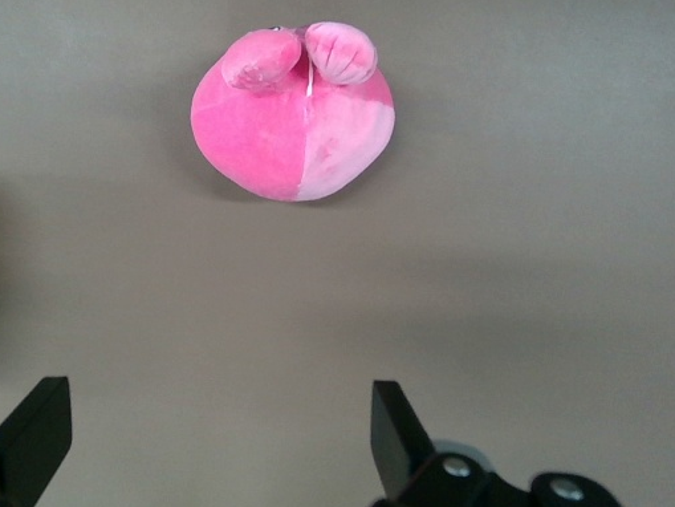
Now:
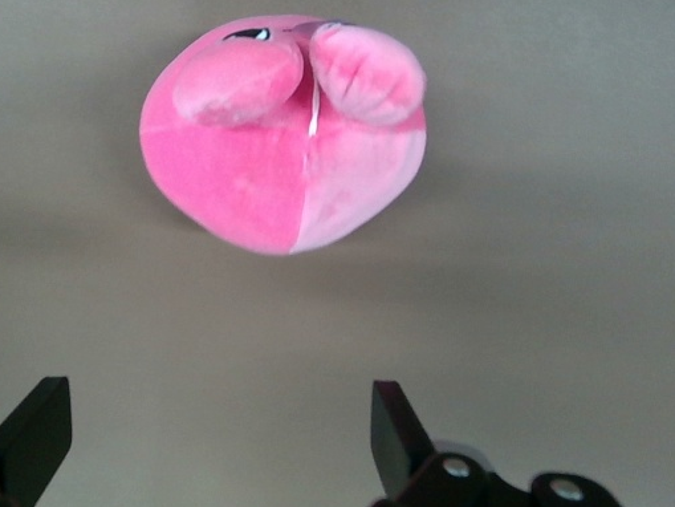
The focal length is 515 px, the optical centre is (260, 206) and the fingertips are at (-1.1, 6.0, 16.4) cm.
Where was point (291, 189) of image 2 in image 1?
[297, 134]
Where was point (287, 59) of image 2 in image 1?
[290, 40]
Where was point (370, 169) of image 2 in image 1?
[350, 123]
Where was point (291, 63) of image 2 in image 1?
[293, 42]
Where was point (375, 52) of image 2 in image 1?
[343, 33]
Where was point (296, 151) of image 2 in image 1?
[299, 107]
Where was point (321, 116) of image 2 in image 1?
[315, 83]
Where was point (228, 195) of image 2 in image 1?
[255, 143]
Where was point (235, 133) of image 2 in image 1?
[259, 98]
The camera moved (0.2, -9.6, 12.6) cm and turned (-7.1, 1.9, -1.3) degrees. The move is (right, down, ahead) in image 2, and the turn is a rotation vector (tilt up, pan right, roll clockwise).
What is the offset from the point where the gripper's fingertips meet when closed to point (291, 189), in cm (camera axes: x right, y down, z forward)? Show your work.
In image 1: (297, 134)
Lens distortion: small
Corrected for the turn = (297, 134) rotated by (7.1, -1.9, 1.3) degrees = (283, 68)
Parallax in y = 68 - 189 = -121 px
Pixels from centre = 68 - 206 = -138 px
Depth = (focal length * move down - pixels from centre * move ahead) / parallax = (515 * (-9.6) - (-138) * 12.6) / (-121) = (-4944 - (-1738.8)) / (-121) = -3205.2 / (-121) = 26.5 cm
Right of the camera = (x - centre x) * depth / focal length = (291 - 260) * 26.5 / 515 = 1.6 cm
Down from the camera = (y - centre y) * depth / focal length = (189 - 206) * 26.5 / 515 = -0.9 cm
From the fingertips = (right, down, depth) - fingertips = (1.6, -0.9, 26.5) - (-1.1, 6.0, 16.4) = (2.7, -6.9, 10.1) cm
Between the fingers? no
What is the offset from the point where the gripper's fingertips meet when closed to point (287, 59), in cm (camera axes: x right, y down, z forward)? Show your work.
In image 1: (290, 40)
Lens distortion: small
Corrected for the turn = (290, 40) rotated by (7.1, -1.9, 1.3) degrees = (279, -33)
Parallax in y = -33 - 59 = -92 px
Pixels from centre = -33 - 206 = -239 px
Depth = (focal length * move down - pixels from centre * move ahead) / parallax = (515 * (-9.6) - (-239) * 12.6) / (-92) = (-4944 - (-3011.4)) / (-92) = -1932.6 / (-92) = 21.0 cm
Right of the camera = (x - centre x) * depth / focal length = (287 - 260) * 21.0 / 515 = 1.1 cm
Down from the camera = (y - centre y) * depth / focal length = (59 - 206) * 21.0 / 515 = -6.0 cm
From the fingertips = (right, down, depth) - fingertips = (1.1, -6.0, 21.0) - (-1.1, 6.0, 16.4) = (2.2, -12.0, 4.6) cm
Between the fingers? no
